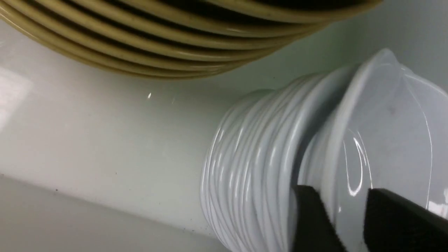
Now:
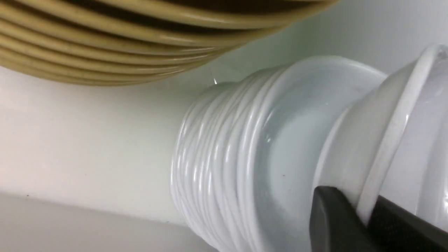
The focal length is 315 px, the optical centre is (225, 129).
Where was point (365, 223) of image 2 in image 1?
on the gripper
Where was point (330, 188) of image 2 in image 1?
on the gripper
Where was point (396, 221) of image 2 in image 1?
on the gripper
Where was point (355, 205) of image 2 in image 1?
on the gripper
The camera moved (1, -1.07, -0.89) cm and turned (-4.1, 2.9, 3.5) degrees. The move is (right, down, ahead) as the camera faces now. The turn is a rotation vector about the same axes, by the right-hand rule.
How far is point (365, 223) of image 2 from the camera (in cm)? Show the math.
Same point in image 1: it moves with the camera, so can't triangulate
Depth ≈ 10.1 cm
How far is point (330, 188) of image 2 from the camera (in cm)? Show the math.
Same point in image 1: it moves with the camera, so can't triangulate
Depth ≈ 11.3 cm
